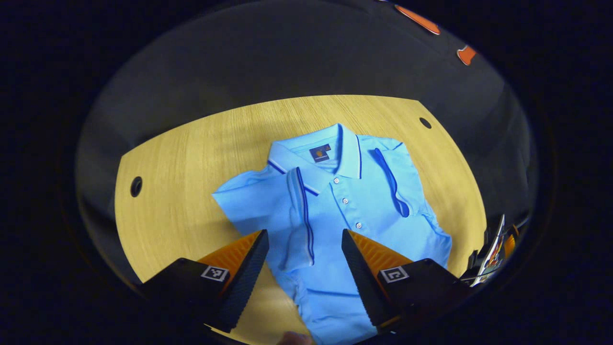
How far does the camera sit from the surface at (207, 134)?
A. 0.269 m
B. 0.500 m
A
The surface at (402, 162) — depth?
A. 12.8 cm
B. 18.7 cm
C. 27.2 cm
C
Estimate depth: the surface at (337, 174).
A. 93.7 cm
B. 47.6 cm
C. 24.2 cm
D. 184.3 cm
C
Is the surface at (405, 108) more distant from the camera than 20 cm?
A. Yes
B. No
A
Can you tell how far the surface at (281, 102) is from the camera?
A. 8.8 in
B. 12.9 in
B
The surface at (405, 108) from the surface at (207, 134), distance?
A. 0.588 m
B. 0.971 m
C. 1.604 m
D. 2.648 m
A
